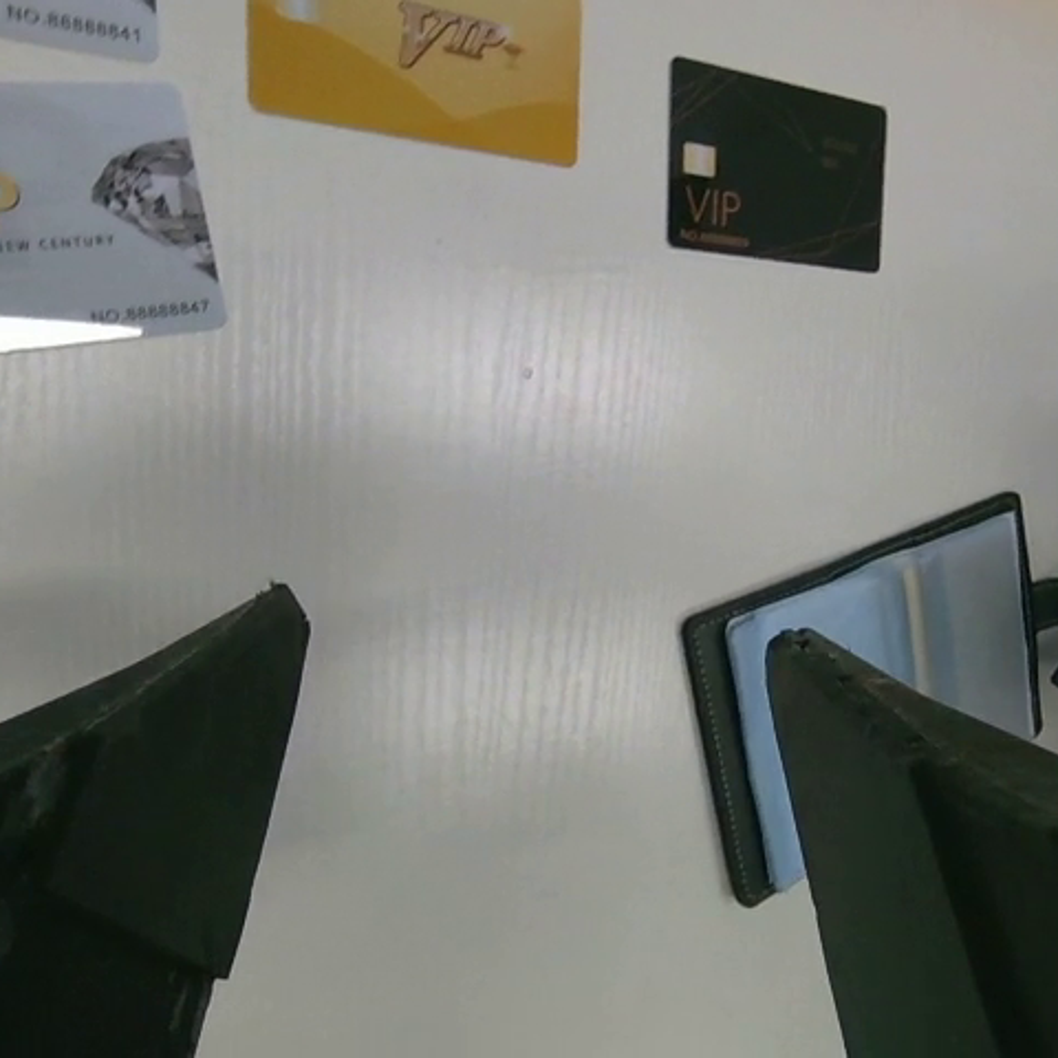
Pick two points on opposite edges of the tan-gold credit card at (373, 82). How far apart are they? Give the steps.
True size ~ 8.6 cm
Opposite edges: (250, 82), (578, 82)
Size in the image = 578 - 250 = 328 px
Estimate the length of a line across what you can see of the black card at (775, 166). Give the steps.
True size ~ 5.3 cm
Opposite edges: (764, 256), (786, 83)
Size in the image = sqrt((786 - 764)**2 + (256 - 83)**2) = 174 px
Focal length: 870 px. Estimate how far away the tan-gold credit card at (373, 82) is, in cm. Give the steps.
Distance from the camera = focal length * true size / size in the image = 870 * 8.6 / 328 = 22.8 cm
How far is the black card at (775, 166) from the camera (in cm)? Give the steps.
Distance from the camera = focal length * true size / size in the image = 870 * 5.3 / 174 = 26.5 cm
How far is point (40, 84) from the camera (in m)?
0.180
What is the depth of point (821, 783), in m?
0.119
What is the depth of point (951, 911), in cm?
7.9
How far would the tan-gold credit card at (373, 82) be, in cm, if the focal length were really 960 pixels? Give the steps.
Distance from the camera = focal length * true size / size in the image = 960 * 8.6 / 328 = 25.2 cm
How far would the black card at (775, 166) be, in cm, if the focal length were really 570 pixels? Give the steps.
Distance from the camera = focal length * true size / size in the image = 570 * 5.3 / 174 = 17.4 cm
